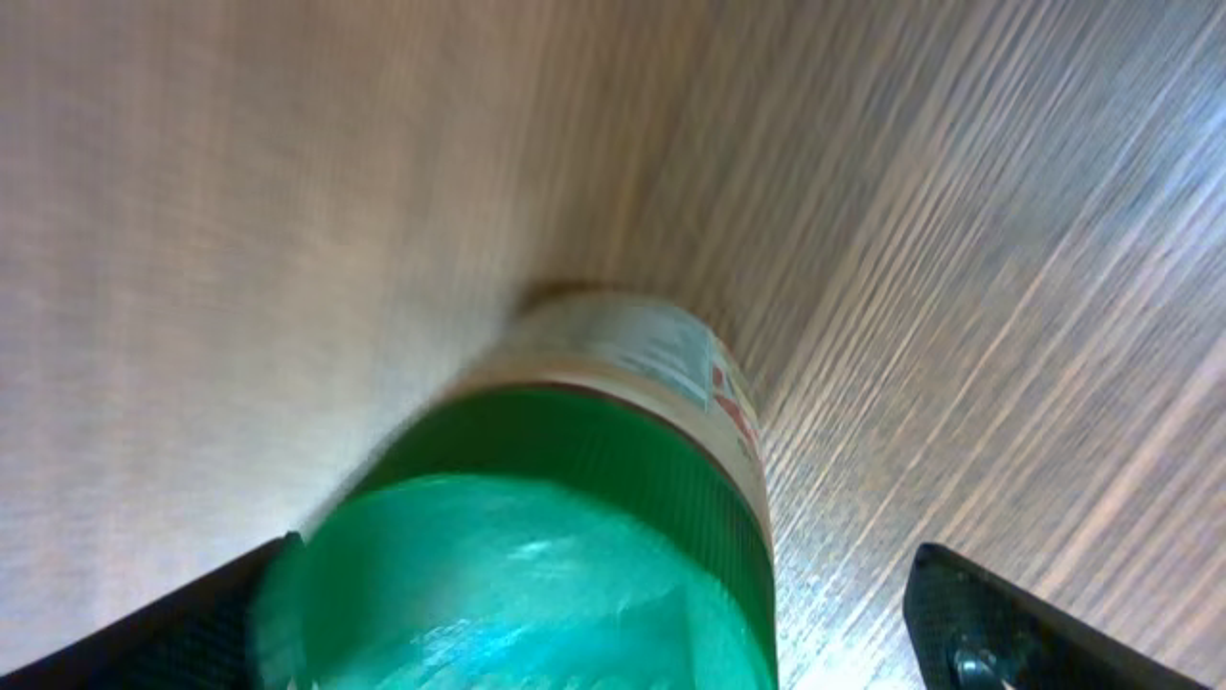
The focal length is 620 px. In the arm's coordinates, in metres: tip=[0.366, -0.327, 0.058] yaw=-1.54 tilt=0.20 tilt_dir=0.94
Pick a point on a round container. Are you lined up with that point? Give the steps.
Round container: at (539, 556)
Where the gripper would land: (647, 408)
Gap right in the image ≈ -0.003 m
Gap up in the image ≈ 0.020 m (measured parallel to the ground, though from here the point appears below the landing spot)
Image right, in the arm's axes = (cos(yaw), sin(yaw)) = (cos(-1.54), sin(-1.54)) = (0.031, -1.000)
Image up, in the arm's axes = (-sin(yaw), cos(yaw)) = (1.000, 0.031)
Move = gap right * image right + gap up * image up = -0.003 * (0.031, -1.000) + 0.020 * (1.000, 0.031) = (0.020, 0.004) m
Target = tip + move = (0.366, -0.327) + (0.020, 0.004) = (0.386, -0.323) m
Distance to move = sqrt(0.020^2 + 0.004^2) = 0.02040 m
Lined up (within 0.02 m)? 0.02040 >= 0.02, so no
